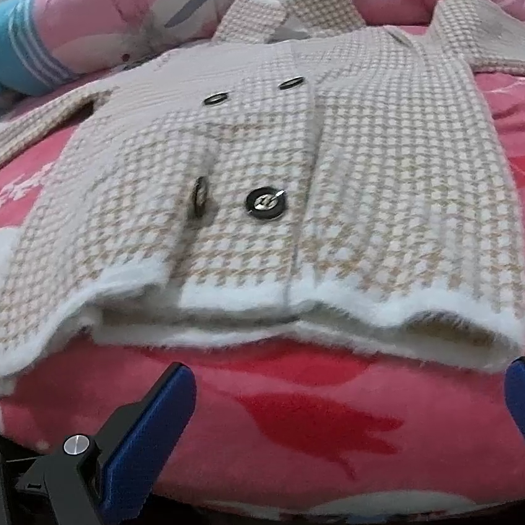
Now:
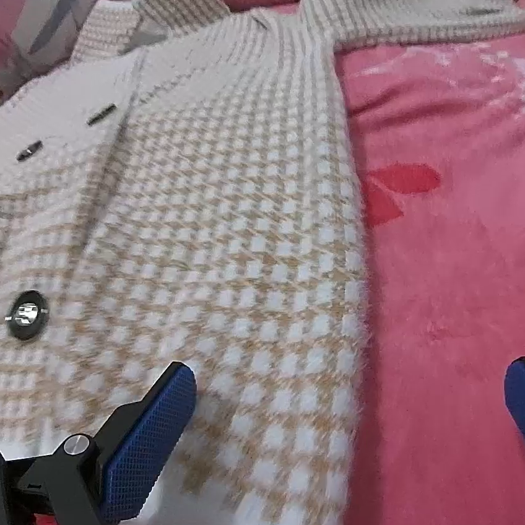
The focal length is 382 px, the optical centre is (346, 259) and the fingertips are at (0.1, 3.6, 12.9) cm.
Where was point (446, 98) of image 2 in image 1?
out of view
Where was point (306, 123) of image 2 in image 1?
[466, 120]
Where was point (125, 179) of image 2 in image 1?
[326, 132]
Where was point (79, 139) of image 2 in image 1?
[278, 97]
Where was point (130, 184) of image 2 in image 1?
[332, 137]
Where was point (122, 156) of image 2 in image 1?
[319, 116]
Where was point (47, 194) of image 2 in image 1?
[259, 129]
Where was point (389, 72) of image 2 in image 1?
[510, 93]
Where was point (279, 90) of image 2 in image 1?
[437, 92]
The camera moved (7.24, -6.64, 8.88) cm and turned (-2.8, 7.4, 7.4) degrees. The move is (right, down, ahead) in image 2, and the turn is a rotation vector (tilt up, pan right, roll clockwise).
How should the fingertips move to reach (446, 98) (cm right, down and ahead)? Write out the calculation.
Same point in image 1: out of view, so can't triangulate
Estimated depth ≈ 27.3 cm
Right of the camera ≈ 7.8 cm
Down from the camera ≈ -12.6 cm
From the fingertips = (right, down, depth) - fingertips = (7.8, -12.6, 27.3) - (0.1, 3.6, 12.9) = (7.7, -16.2, 14.4) cm
Between the fingers? no
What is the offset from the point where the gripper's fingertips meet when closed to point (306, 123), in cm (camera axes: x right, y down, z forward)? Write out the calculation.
Same point in image 1: (466, 120)
Lens distortion: too large to triangulate
Estimated depth ≈ 22.3 cm
Right of the camera ≈ -2.5 cm
Down from the camera ≈ -8.4 cm
From the fingertips = (right, down, depth) - fingertips = (-2.5, -8.4, 22.3) - (0.1, 3.6, 12.9) = (-2.6, -12.0, 9.4) cm
Between the fingers? no
